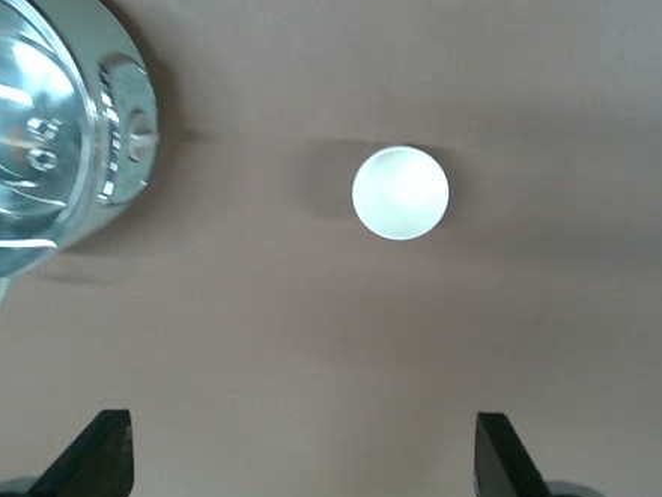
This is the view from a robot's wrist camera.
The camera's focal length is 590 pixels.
Question: I need the approach-axis distance from the fingertips to the pot at (6, 115). Write numbers in words.
Answer: thirteen inches

Question: Horizontally speaking, is the pot at (6, 115) right of the tool tip? Write 1 for yes and 0 for no.
Answer: 0

